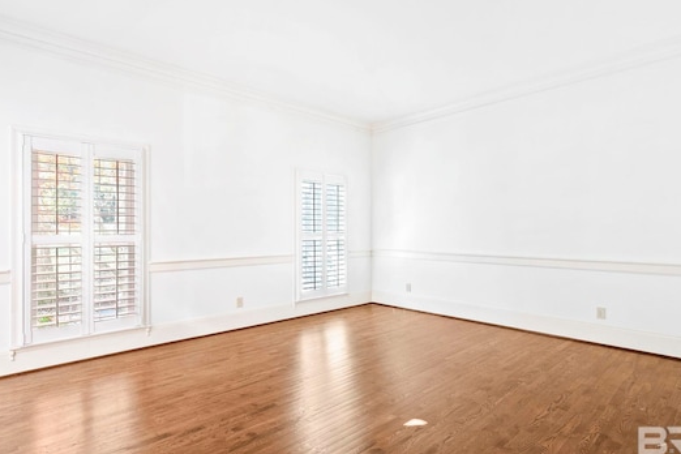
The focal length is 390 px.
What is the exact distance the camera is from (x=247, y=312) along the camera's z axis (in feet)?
16.0

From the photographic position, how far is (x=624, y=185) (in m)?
3.83

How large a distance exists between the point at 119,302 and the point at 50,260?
2.28ft

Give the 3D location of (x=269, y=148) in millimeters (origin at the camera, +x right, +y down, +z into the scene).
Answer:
(-908, -1011, 5106)

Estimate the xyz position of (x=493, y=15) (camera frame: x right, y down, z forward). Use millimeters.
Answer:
(1221, -1682, 3125)

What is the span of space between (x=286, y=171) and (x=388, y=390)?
326cm

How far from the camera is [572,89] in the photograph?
4.20 meters

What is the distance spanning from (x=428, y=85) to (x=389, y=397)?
11.5 ft

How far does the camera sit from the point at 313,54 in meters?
3.86

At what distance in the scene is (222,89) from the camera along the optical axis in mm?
4637

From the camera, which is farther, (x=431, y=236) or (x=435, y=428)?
(x=431, y=236)

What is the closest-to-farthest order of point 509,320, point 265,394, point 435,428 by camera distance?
point 435,428
point 265,394
point 509,320

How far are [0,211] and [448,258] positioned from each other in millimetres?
4756

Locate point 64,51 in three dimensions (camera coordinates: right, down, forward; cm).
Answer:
(-246, -156, 362)

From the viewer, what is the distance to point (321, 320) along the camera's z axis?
521 cm

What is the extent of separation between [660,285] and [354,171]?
402cm

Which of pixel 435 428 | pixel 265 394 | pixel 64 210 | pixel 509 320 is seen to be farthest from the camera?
pixel 509 320

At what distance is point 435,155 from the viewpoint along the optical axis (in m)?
5.52

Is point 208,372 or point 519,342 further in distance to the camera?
point 519,342

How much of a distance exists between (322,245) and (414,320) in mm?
1636

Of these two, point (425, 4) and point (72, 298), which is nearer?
point (425, 4)

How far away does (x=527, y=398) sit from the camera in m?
2.72

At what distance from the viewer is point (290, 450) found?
6.92 feet
